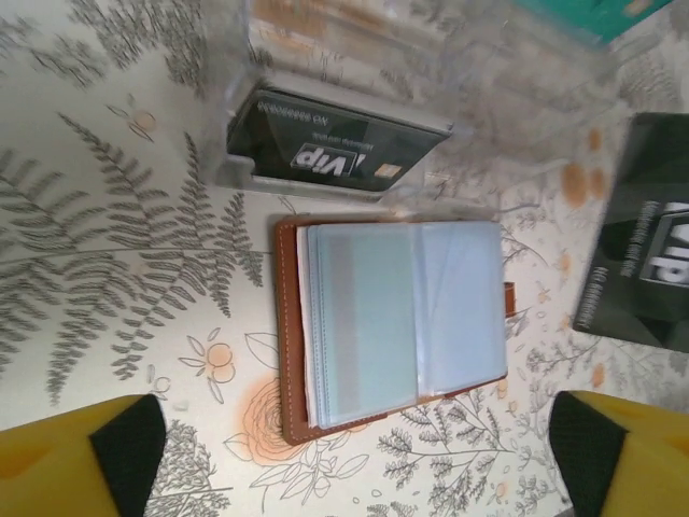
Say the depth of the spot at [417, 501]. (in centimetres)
Looks like 23.7 centimetres.
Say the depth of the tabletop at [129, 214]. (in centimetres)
Looks like 16.1 centimetres.
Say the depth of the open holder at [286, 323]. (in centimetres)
Looks like 18.9 centimetres.
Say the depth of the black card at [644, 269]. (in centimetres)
Looks like 15.1 centimetres.
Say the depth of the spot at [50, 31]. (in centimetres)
Looks like 14.8 centimetres.
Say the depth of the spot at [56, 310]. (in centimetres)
Looks like 14.7 centimetres.
